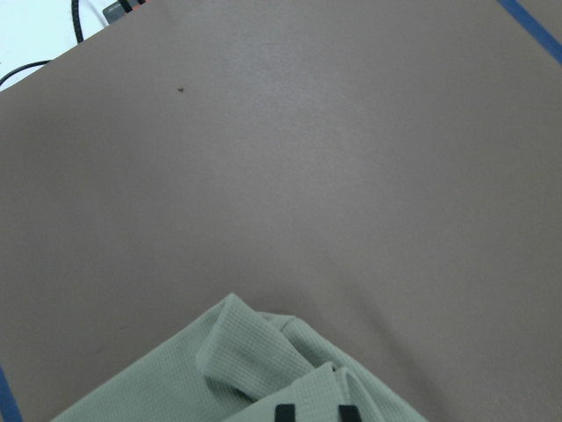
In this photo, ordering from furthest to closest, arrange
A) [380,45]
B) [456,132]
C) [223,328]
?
[380,45] > [456,132] > [223,328]

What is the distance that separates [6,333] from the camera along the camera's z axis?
0.815ft

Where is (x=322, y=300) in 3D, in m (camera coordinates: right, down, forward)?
(0.024, 0.052, 0.236)

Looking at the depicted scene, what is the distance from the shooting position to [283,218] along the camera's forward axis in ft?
0.823

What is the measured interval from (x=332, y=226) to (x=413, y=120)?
3.39 inches

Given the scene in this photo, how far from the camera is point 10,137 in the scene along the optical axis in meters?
0.284

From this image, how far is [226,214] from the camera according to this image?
0.255m

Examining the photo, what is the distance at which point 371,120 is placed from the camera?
0.262 meters

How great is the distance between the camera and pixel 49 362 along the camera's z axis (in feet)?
0.793

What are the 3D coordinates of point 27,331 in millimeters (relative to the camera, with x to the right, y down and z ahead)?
(-156, 74, 248)

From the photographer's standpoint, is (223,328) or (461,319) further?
(461,319)

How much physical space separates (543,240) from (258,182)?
17.1 centimetres

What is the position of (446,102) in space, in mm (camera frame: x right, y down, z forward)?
(105, -69, 260)

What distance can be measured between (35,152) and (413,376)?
28.0cm

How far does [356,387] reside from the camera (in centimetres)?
19.4

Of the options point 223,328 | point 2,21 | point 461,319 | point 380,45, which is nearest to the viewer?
point 223,328

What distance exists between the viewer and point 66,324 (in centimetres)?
24.7

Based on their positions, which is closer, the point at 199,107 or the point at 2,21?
the point at 199,107

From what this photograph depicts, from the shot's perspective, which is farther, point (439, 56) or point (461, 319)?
point (439, 56)

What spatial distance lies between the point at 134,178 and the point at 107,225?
0.035 metres

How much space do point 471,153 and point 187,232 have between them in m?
0.183

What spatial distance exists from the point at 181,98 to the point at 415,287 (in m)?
0.195

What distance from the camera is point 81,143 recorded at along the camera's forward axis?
278 mm
